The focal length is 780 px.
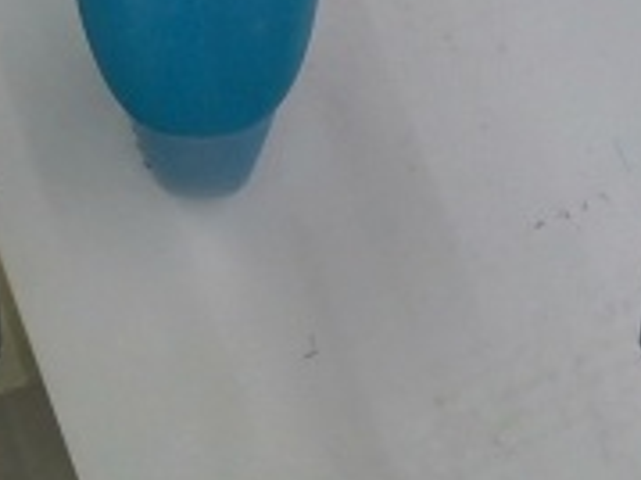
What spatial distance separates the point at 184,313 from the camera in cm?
30.4

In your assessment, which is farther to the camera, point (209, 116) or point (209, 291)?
point (209, 291)

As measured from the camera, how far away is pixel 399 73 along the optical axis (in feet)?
1.063

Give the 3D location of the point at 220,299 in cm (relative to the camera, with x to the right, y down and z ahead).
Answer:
(-4.0, 2.3, 30.7)

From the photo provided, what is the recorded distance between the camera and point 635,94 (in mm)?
339

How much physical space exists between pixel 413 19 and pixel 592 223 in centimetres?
11.2

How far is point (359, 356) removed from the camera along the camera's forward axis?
31.3 centimetres

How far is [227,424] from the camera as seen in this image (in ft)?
0.997

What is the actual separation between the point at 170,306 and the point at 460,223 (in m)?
0.121

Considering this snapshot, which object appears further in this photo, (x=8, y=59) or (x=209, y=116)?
(x=8, y=59)

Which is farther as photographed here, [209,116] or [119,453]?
[119,453]

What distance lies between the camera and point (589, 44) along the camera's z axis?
0.338 metres

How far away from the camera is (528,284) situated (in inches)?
12.83

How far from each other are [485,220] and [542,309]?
0.139 feet

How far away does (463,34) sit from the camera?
329 mm

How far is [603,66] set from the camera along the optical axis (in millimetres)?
338

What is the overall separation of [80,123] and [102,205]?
0.035 meters

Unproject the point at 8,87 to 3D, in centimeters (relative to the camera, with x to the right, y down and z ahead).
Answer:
(-12.6, -6.1, 29.9)

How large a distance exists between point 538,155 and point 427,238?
59 mm

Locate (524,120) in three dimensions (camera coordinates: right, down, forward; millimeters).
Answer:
(84, -51, 331)

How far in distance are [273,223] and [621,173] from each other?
0.147 m
